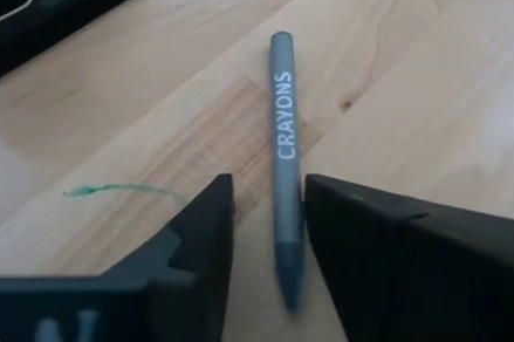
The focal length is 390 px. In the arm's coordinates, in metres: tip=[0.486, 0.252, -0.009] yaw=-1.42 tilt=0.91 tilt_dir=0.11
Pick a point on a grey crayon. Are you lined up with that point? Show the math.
Grey crayon: at (283, 121)
Spot straight below the gripper: (280, 194)
Gap right in the image ≈ 0.001 m
Gap up in the image ≈ 0.023 m
Image right, in the arm's axes = (cos(yaw), sin(yaw)) = (cos(-1.42), sin(-1.42)) = (0.150, -0.989)
Image up, in the arm's axes = (-sin(yaw), cos(yaw)) = (0.989, 0.150)
Move = gap right × image right + gap up × image up = 0.001 × (0.150, -0.989) + 0.023 × (0.989, 0.150) = (0.023, 0.002) m
Target = tip + move = (0.486, 0.252) + (0.023, 0.002) = (0.509, 0.254) m
Distance to move = √(0.023² + 0.002²) = 0.023 m
Lined up (within 0.02 m)? 0.023 ≥ 0.02, so no
